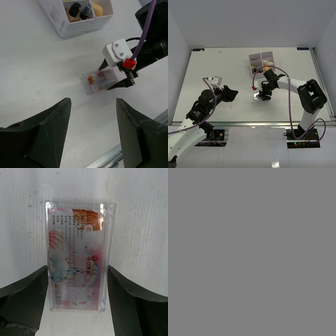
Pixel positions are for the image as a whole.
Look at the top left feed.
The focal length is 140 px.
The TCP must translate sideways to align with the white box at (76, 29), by 59 mm to the left.
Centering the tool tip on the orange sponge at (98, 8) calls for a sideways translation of 6 mm to the right.
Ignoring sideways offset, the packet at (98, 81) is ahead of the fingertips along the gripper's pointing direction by 181 mm.
